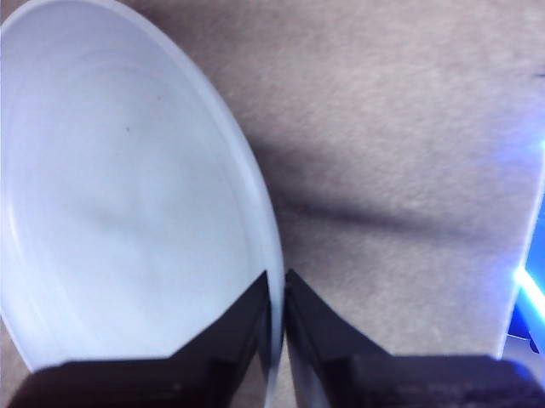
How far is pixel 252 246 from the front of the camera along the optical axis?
0.149m

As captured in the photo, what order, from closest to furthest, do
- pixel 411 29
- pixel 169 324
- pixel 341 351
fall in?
1. pixel 341 351
2. pixel 411 29
3. pixel 169 324

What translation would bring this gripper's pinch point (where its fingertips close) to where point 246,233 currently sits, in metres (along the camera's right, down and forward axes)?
(-0.013, -0.019, 0.026)

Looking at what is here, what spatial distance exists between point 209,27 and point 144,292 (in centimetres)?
13.1

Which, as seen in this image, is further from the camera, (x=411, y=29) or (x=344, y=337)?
(x=411, y=29)

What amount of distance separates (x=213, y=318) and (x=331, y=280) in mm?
57

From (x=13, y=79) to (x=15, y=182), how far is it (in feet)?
0.178

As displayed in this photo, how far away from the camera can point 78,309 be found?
202mm

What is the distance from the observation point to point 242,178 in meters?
0.116

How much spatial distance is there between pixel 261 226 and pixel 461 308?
10.7 centimetres

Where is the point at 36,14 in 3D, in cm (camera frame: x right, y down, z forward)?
(-9.1, -7.2, 14.5)

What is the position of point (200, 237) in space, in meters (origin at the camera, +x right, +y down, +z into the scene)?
(-0.033, 0.014, 0.165)

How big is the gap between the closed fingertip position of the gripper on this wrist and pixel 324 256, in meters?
0.063

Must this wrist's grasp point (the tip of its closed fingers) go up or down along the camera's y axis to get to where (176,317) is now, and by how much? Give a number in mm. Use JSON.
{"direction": "down", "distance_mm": 23}

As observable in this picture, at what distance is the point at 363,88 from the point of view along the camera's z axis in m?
0.168

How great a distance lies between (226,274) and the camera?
0.521ft

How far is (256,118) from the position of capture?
0.595 ft

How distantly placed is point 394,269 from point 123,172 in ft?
0.431

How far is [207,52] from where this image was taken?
18.4 cm

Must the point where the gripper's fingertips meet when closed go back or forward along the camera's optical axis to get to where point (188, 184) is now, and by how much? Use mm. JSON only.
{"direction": "forward", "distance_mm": 38}

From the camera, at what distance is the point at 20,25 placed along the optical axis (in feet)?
0.489

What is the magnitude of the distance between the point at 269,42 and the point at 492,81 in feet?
0.312

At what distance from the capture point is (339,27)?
0.168 metres

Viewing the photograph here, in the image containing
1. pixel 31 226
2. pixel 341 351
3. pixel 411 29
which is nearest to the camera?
pixel 341 351

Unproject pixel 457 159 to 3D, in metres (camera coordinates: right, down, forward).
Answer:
(0.074, -0.019, 0.162)

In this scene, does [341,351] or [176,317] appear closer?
[341,351]

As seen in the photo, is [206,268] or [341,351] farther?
[206,268]
